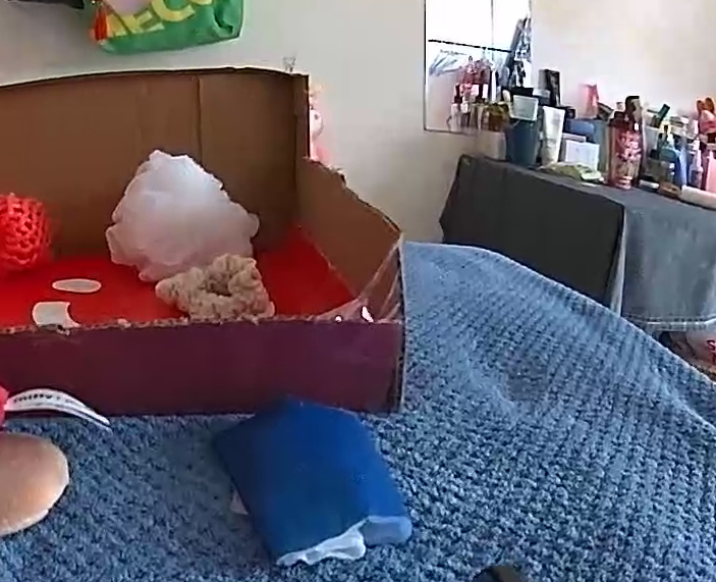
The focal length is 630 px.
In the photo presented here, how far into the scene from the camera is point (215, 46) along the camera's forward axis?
1.33 meters

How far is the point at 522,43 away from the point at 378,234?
4.887 ft

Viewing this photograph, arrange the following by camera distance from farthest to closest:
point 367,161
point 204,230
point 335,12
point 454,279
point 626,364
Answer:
point 367,161 > point 335,12 > point 454,279 > point 204,230 > point 626,364

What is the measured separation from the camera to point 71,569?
0.14m

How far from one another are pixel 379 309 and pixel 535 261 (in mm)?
1023

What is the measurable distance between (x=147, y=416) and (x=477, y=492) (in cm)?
12.5

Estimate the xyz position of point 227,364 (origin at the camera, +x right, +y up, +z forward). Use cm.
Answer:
(-4.6, -2.6, 21.8)

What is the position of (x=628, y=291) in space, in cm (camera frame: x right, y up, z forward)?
(45.3, 1.5, 97.1)

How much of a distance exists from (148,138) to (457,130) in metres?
1.22

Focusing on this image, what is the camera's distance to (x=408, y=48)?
1.45 metres

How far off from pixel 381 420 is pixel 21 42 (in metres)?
1.39

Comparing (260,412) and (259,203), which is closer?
(260,412)

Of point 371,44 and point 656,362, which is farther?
point 371,44

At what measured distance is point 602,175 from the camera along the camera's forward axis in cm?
133.3

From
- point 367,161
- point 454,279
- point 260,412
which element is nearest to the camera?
point 260,412

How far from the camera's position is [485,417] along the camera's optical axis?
0.817ft

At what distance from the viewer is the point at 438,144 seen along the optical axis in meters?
1.54

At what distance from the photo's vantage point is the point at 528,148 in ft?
4.67

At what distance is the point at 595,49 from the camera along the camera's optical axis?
1.57 meters

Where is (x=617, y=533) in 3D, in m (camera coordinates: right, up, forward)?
(0.085, -0.070, 0.173)

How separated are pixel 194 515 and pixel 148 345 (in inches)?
2.48

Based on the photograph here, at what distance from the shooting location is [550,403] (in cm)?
27.0

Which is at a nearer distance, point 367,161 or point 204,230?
point 204,230
